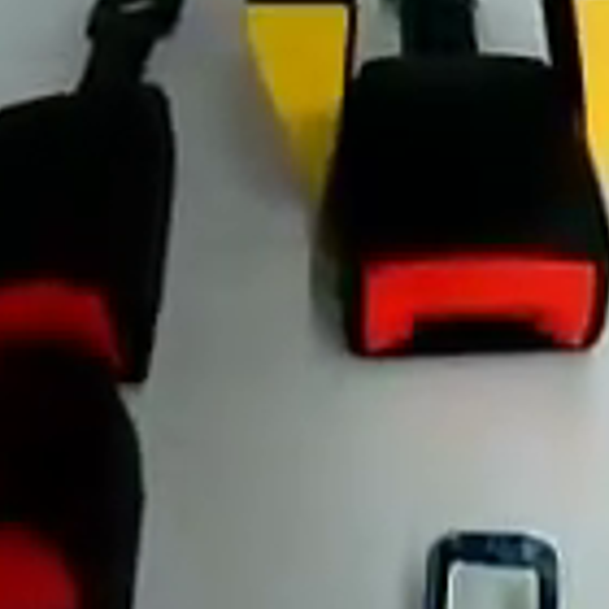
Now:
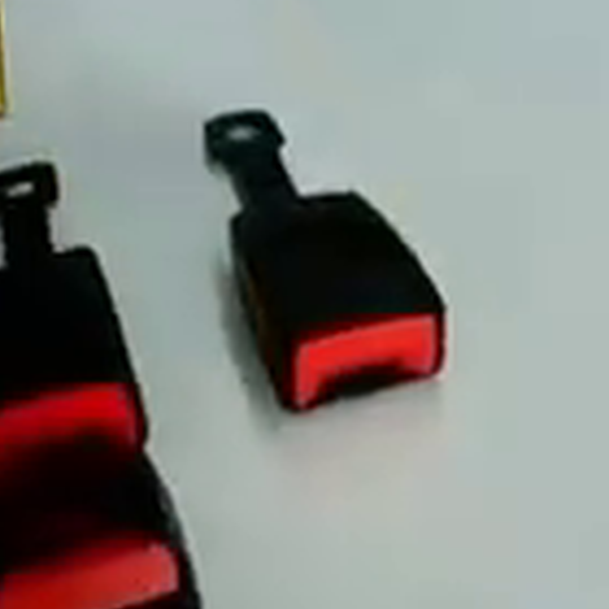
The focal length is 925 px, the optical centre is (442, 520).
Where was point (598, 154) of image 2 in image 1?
out of view
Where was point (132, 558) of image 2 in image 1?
[18, 563]
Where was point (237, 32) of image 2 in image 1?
out of view
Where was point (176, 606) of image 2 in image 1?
out of view
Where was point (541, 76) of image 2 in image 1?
out of view
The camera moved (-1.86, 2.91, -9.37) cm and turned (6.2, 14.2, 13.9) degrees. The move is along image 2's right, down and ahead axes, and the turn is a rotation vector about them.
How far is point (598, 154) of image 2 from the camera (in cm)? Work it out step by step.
In image 1: out of view, so can't triangulate
Estimated depth: about 36.9 cm
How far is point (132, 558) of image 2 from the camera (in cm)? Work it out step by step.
In image 1: (18, 563)
Lens distortion: too large to triangulate
Estimated depth: about 20.3 cm
